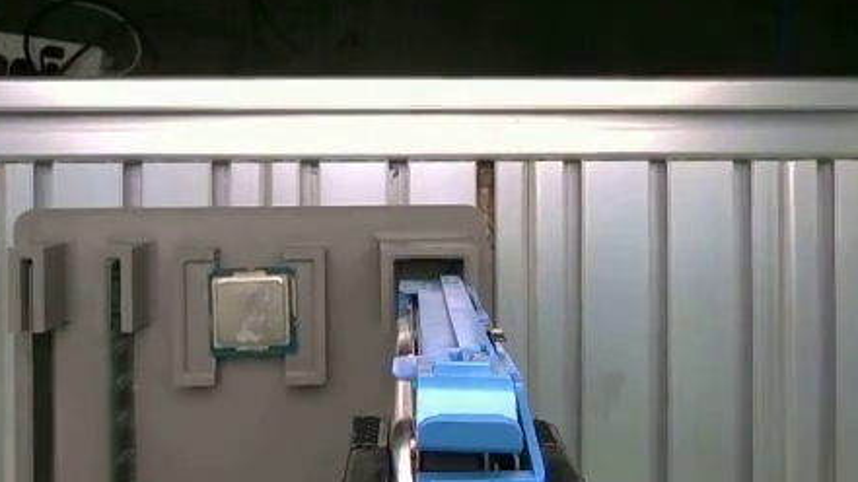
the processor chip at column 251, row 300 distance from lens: 32.5 centimeters
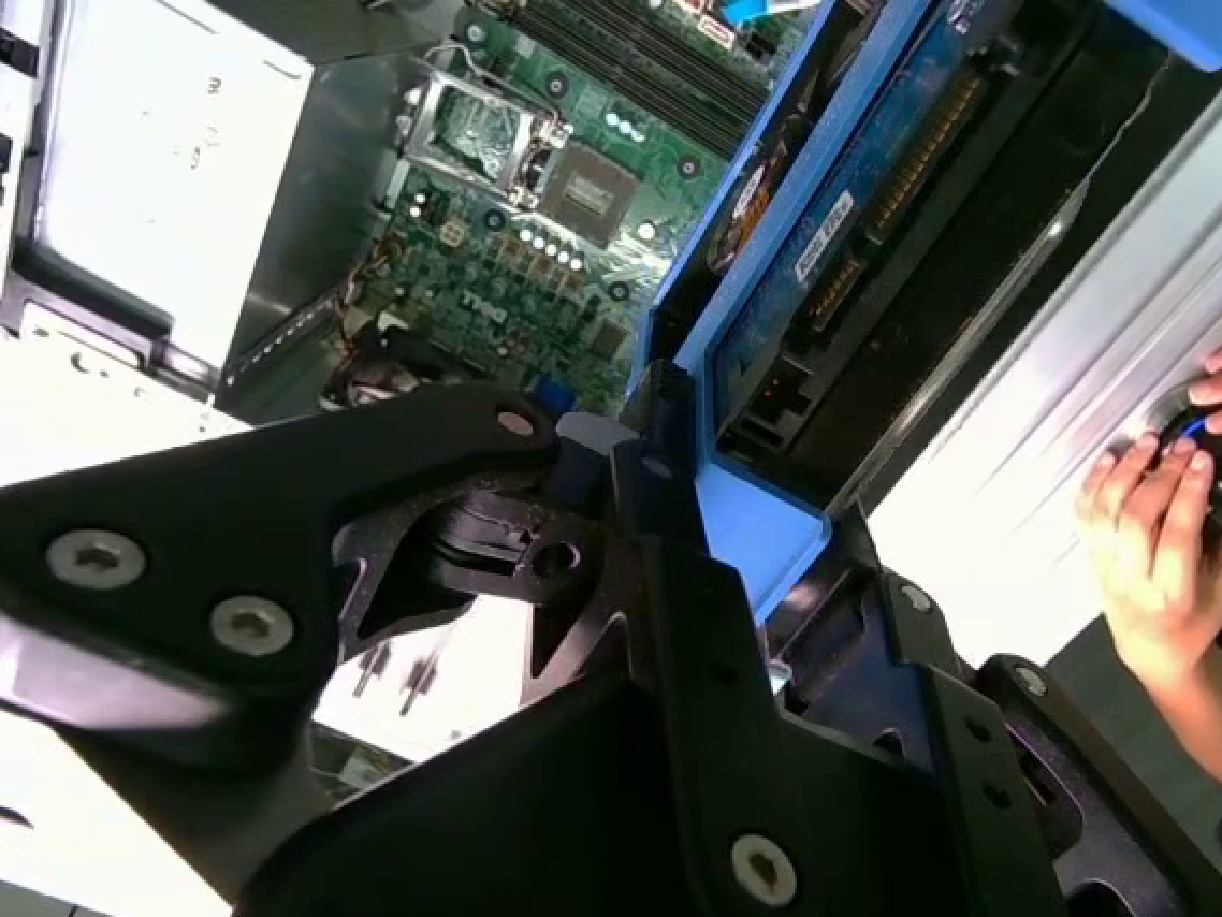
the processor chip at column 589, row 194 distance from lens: 43.8 centimeters
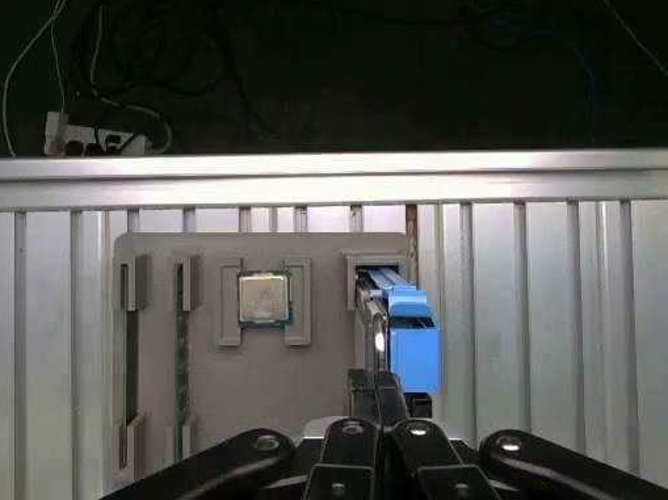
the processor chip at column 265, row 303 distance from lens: 34.9 centimeters
